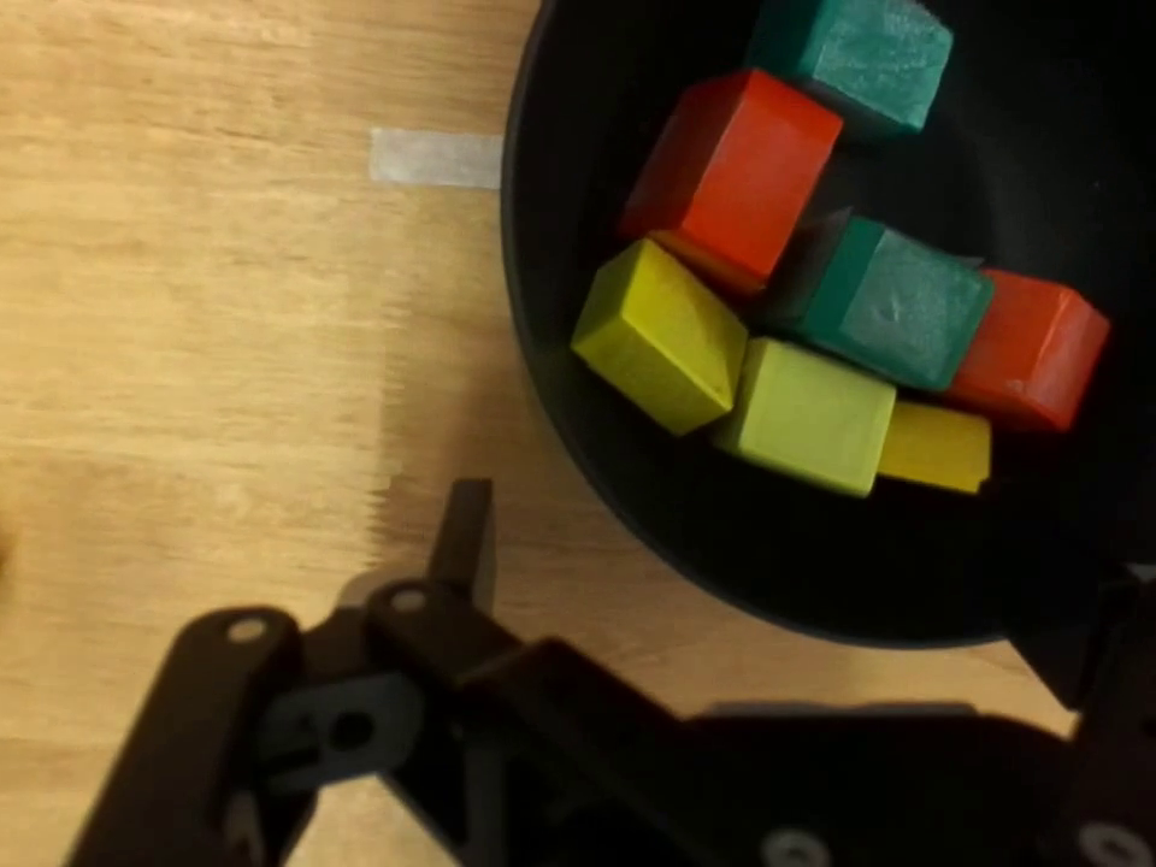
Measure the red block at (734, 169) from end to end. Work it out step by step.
True size ≈ 4.2 cm
Edges: (686, 260), (781, 82)
Apparent size = sqrt((781 - 686)^2 + (260 - 82)^2) = 202 px
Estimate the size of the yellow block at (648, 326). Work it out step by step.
True size ≈ 4.1 cm
Edges: (594, 282), (734, 396)
Apparent size = sqrt((734 - 594)^2 + (396 - 282)^2) = 181 px
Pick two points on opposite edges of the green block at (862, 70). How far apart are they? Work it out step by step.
True size ≈ 3.9 cm
Edges: (766, 70), (943, 70)
Apparent size = 943 - 766 = 177 px
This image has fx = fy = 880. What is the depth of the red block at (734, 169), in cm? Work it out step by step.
Depth = focal length * true size / apparent size = 880 * 4.2 / 202 = 18.3 cm
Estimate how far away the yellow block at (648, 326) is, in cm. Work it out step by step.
Depth = focal length * true size / apparent size = 880 * 4.1 / 181 = 19.9 cm
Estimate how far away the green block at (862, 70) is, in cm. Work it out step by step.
Depth = focal length * true size / apparent size = 880 * 3.9 / 177 = 19.4 cm
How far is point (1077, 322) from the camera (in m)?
0.20
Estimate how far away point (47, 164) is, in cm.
21.2
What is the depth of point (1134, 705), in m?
0.09
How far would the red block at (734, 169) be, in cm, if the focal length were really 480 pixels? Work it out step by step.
Depth = focal length * true size / apparent size = 480 * 4.2 / 202 = 10.0 cm
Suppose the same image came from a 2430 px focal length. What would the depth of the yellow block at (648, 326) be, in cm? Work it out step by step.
Depth = focal length * true size / apparent size = 2430 * 4.1 / 181 = 55.0 cm
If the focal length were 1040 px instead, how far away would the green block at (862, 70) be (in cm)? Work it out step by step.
Depth = focal length * true size / apparent size = 1040 * 3.9 / 177 = 22.9 cm
